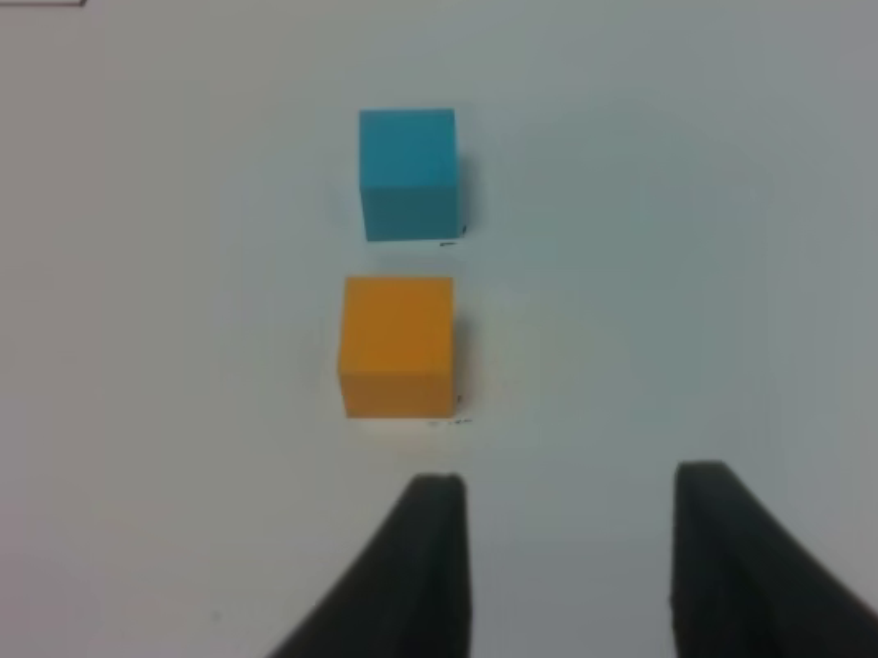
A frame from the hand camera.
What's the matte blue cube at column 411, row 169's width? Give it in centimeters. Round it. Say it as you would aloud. Four centimetres
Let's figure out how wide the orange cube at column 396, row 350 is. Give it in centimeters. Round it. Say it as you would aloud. Four centimetres
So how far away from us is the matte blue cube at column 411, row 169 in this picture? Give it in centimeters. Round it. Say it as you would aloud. Forty-one centimetres
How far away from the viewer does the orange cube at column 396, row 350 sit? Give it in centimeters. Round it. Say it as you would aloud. Thirty-six centimetres
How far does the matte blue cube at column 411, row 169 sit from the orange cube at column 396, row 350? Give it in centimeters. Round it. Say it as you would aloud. Eight centimetres
